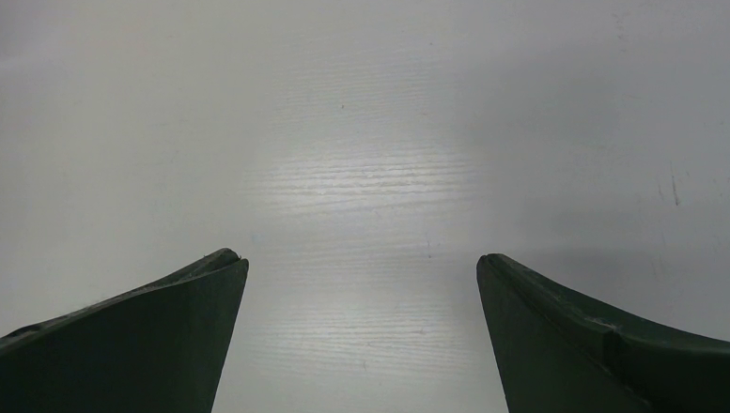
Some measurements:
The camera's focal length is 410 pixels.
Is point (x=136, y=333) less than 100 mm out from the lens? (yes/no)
Yes.
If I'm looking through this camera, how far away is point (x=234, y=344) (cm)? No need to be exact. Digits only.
33
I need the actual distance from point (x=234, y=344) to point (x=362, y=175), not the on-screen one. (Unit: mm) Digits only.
173
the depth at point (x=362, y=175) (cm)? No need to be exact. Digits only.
30
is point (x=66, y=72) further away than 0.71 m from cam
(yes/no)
No.
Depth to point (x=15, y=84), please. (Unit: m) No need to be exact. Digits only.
0.39
